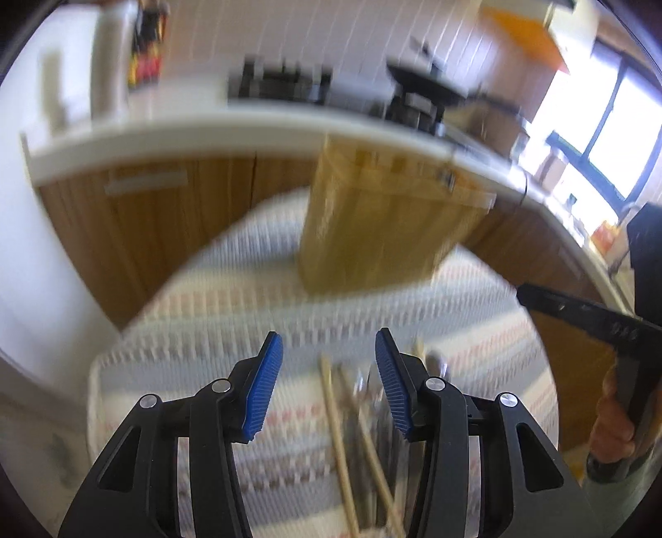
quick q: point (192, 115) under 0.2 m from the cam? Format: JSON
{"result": false}

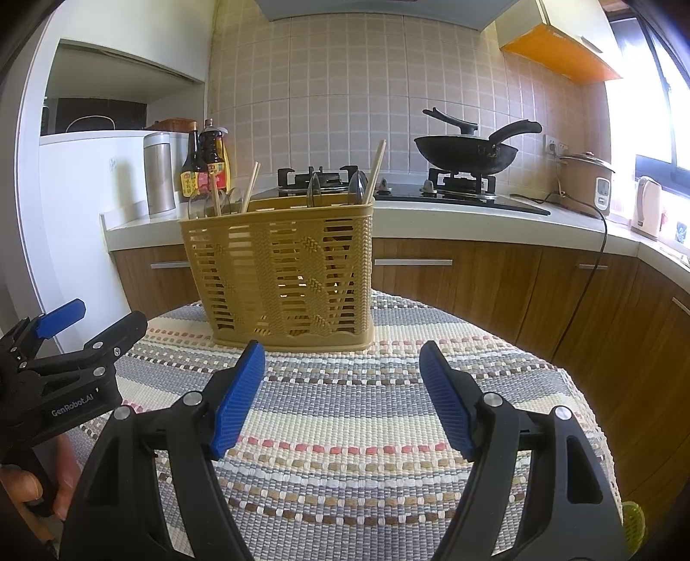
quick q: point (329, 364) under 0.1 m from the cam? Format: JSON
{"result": false}

